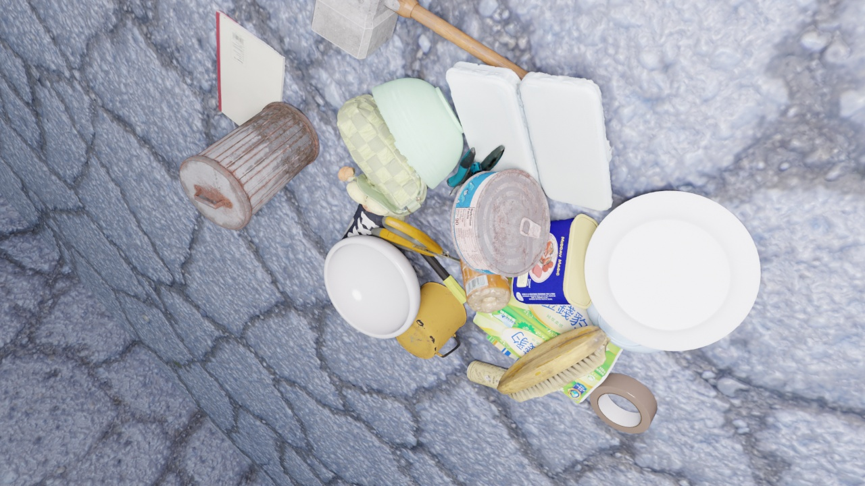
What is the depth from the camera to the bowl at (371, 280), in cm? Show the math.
Opposite edges: (371, 236), (371, 336)
Actual size across the view ≈ 16.3 cm
Size in the image = 336 − 236 = 100 px
Focal length ≈ 620 px
Depth = focal length × actual size ÷ size in the image = 620 × 16.3 ÷ 100 = 101.1 cm
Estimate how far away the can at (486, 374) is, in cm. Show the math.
Opposite edges: (467, 368), (500, 378)
Actual size across the view ≈ 6.2 cm
Size in the image = √((500 − 467)² + (378 − 368)²) = 34 px
Depth = focal length × actual size ÷ size in the image = 620 × 6.2 ÷ 34 = 113.1 cm
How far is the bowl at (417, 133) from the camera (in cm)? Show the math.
Opposite edges: (386, 82), (438, 185)
Actual size across the view ≈ 14.9 cm
Size in the image = √((438 − 386)² + (185 − 82)²) = 115 px
Depth = focal length × actual size ÷ size in the image = 620 × 14.9 ÷ 115 = 80.3 cm
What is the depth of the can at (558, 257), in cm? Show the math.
Opposite edges: (580, 214), (580, 308)
Actual size across the view ≈ 12.2 cm
Size in the image = 308 − 214 = 94 px
Depth = focal length × actual size ÷ size in the image = 620 × 12.2 ÷ 94 = 80.5 cm
